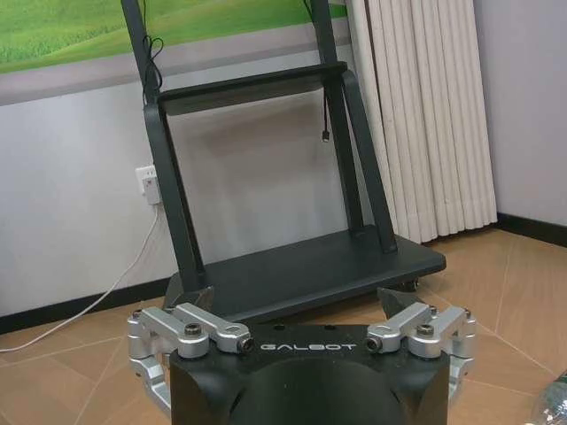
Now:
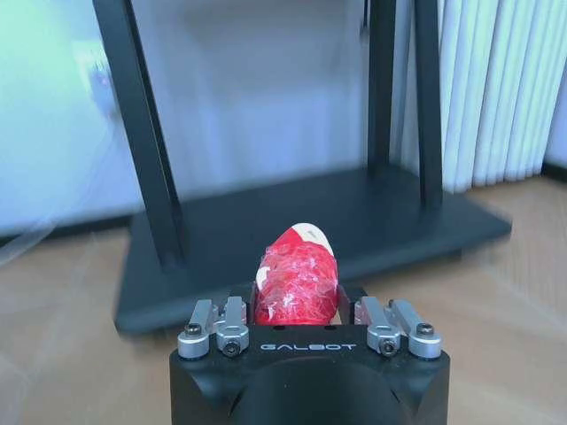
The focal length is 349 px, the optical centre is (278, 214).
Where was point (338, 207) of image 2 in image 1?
[320, 258]
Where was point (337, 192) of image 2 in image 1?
[322, 248]
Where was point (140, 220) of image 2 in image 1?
[174, 279]
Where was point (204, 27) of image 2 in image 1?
[218, 142]
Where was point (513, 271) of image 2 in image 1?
[455, 293]
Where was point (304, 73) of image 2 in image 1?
[292, 165]
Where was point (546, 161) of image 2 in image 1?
[499, 211]
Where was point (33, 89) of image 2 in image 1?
[106, 193]
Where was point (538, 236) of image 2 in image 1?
[483, 268]
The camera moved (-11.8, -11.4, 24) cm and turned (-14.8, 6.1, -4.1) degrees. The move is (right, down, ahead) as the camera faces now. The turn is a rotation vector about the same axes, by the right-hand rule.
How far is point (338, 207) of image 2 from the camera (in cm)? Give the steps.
In image 1: (320, 258)
Lens distortion: small
Without the rotation = (320, 258) rotated by (14.8, -6.1, 4.1) degrees = (282, 169)
Parallax in x = 282 - 338 = -56 px
Pixels from centre = 282 - 278 = 4 px
Depth = (focal length * move right - pixels from centre * move ahead) / parallax = (349 * (-11.8) - 4 * 24) / (-56) = (-4118.2 - 96) / (-56) = -4214.2 / (-56) = 75.3 cm
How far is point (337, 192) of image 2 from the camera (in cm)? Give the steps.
In image 1: (322, 248)
Lens distortion: small
Without the rotation = (322, 248) rotated by (14.8, -6.1, 4.1) degrees = (285, 159)
Parallax in x = 285 - 337 = -52 px
Pixels from centre = 285 - 278 = 7 px
Depth = (focal length * move right - pixels from centre * move ahead) / parallax = (349 * (-11.8) - 7 * 24) / (-52) = (-4118.2 - 168) / (-52) = -4286.2 / (-52) = 82.4 cm
